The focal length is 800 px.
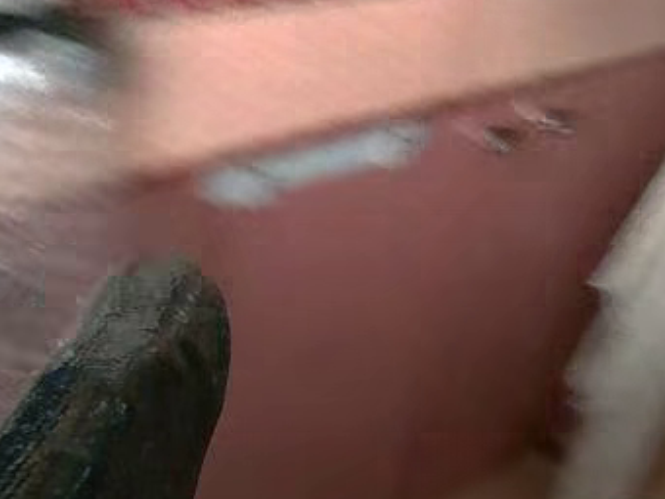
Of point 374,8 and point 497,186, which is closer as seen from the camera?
point 374,8

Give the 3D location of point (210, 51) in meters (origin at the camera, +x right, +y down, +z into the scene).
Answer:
(-0.044, -0.073, 0.302)

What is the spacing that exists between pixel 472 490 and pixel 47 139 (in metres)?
0.82

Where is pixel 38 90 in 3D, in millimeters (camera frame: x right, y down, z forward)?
(-88, -48, 254)

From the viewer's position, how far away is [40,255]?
1.022ft

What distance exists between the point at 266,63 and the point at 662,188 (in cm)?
48.3

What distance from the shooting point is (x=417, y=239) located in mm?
568

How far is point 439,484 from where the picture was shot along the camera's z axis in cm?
91.1

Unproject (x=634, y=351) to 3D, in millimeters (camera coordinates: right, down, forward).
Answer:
(298, 100, 756)

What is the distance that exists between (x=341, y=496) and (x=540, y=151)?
39.9 cm

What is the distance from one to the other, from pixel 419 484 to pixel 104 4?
71.8 cm

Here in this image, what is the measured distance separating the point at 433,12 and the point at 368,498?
23.11 inches

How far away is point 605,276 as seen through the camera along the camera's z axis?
30.51 inches

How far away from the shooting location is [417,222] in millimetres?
553

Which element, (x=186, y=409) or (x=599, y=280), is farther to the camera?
(x=599, y=280)

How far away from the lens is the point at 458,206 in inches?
22.54

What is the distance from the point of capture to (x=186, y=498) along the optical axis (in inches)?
3.58

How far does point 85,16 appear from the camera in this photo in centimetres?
26.5

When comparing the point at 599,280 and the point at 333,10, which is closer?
the point at 333,10

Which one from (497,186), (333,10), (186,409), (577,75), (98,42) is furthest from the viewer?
(497,186)

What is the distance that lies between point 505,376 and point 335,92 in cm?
55.4

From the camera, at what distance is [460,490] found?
966 millimetres

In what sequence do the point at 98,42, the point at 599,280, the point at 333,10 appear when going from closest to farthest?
the point at 98,42
the point at 333,10
the point at 599,280
